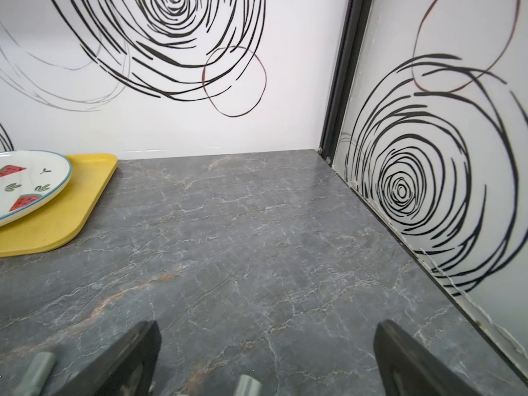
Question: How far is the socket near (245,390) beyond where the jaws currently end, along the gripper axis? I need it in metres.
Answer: Looks like 0.023 m.

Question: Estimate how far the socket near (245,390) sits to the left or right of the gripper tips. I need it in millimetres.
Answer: 15 mm left, roughly.

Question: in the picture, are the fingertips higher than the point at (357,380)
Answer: Yes.

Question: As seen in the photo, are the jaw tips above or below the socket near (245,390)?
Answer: In the photo, the jaw tips are above the socket near (245,390).

